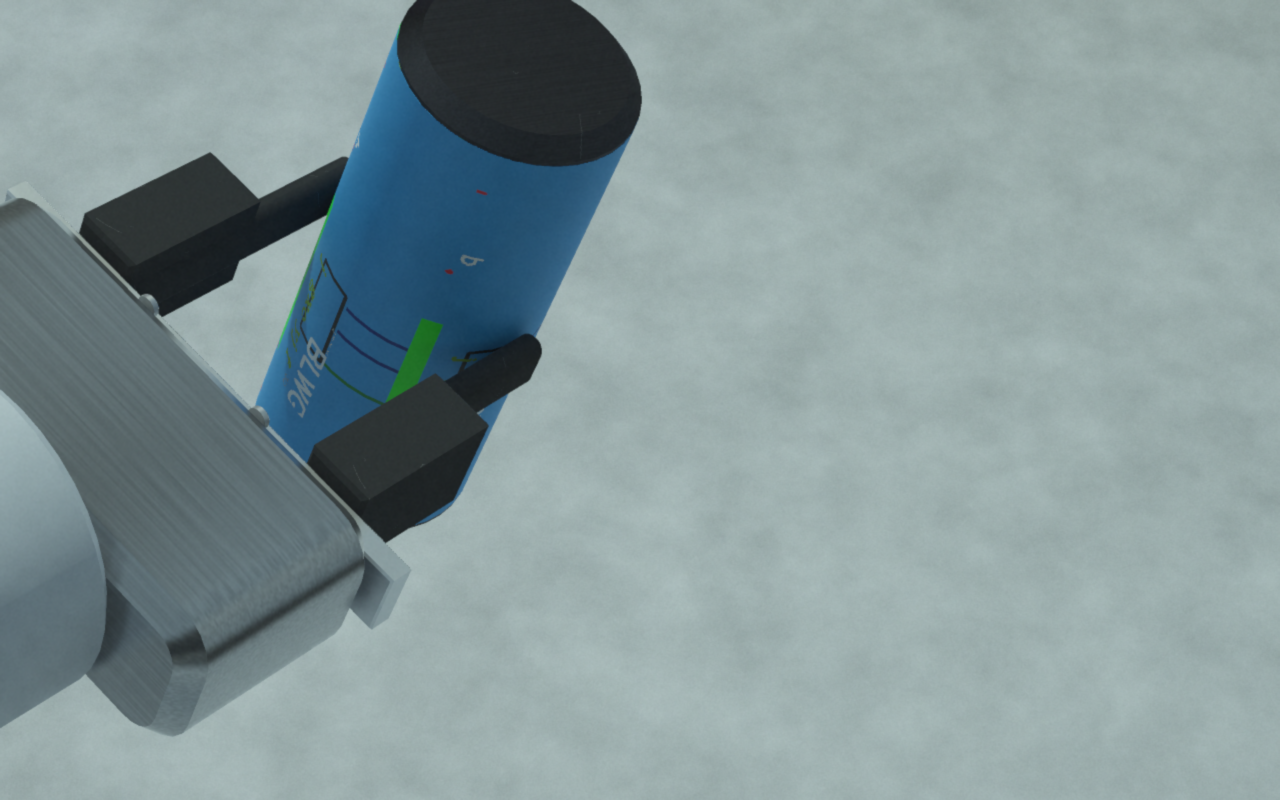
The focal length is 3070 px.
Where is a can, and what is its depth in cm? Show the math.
Position in the image: (453, 207)
Endpoints: (336, 192), (562, 278)
Size in pixels = sqrt((562 - 336)**2 + (278 - 192)**2) = 242 px
Actual size ~ 5.2 cm
Distance = focal length * actual size / size in pixels = 3070 * 5.2 / 242 = 66.0 cm
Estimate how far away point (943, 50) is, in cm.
185.9
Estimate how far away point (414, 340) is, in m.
0.660
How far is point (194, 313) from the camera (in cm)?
171.1
